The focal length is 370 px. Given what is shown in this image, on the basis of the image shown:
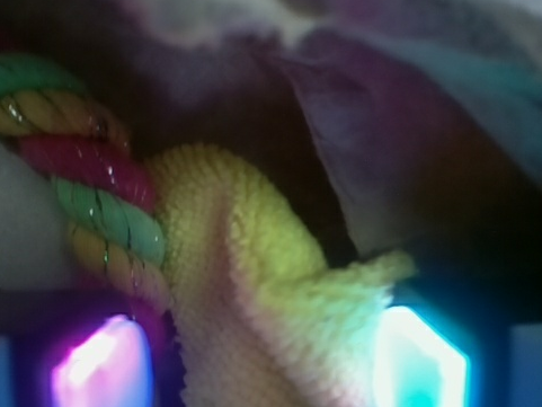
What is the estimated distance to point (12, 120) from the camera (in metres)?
0.058

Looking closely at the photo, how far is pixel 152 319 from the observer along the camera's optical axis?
74mm

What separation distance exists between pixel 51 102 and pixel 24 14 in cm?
2.2

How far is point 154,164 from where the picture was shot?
8.0 cm

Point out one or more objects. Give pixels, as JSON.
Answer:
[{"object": "yellow cloth", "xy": [264, 290]}]

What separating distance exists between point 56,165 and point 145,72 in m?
0.026

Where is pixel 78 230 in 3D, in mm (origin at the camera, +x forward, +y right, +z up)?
(67, -36, -5)

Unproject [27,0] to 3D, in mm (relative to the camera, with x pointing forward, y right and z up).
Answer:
(62, -46, 38)

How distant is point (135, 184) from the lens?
2.72 inches

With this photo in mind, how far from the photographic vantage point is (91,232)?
0.067m

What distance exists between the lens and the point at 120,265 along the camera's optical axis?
0.224 ft

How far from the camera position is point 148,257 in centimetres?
7.2

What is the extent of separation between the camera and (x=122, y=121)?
0.075 meters
